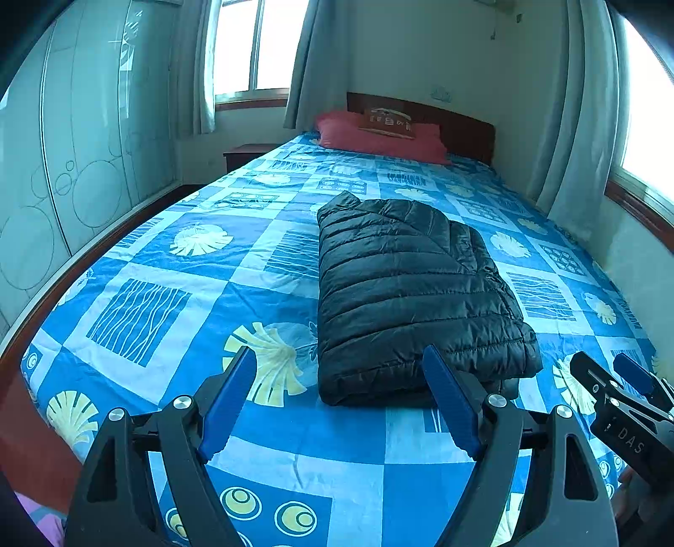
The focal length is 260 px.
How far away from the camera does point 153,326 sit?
291 millimetres

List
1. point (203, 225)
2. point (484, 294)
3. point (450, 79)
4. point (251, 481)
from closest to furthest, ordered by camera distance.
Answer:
1. point (251, 481)
2. point (484, 294)
3. point (203, 225)
4. point (450, 79)

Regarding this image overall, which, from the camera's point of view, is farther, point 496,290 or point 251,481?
point 496,290

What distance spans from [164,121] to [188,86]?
1.451 ft

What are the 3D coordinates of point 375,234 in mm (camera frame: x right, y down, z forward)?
(50, -69, 365)

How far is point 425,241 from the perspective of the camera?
35.0 centimetres

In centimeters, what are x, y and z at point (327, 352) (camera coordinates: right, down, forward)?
(-1.3, 6.9, 25.0)

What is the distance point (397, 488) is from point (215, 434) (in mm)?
212

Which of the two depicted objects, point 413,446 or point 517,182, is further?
point 517,182

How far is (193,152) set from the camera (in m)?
1.897

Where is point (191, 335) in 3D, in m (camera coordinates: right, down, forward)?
(-0.195, 0.070, 0.295)

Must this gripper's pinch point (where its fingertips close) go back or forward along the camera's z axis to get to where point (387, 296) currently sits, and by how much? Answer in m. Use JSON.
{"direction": "forward", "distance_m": 0.139}

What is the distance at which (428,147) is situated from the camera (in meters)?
1.350

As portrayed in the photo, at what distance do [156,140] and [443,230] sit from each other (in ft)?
8.390

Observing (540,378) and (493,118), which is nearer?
(540,378)

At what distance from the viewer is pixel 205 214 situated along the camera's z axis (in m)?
0.554

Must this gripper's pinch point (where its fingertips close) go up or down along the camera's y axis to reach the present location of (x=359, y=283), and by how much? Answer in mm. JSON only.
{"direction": "up", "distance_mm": 34}

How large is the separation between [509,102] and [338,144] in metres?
1.288

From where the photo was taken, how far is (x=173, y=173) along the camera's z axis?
2033 millimetres

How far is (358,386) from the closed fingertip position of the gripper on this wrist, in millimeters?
108

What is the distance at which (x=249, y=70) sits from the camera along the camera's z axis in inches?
61.27

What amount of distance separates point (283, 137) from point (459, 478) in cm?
216.2

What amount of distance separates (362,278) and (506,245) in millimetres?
535

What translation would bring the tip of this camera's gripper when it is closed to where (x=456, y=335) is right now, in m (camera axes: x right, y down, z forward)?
(0.109, 0.015, 0.095)

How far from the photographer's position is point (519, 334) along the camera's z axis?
223mm

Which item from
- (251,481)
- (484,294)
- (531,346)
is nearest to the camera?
(251,481)

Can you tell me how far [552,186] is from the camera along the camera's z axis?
2.487ft
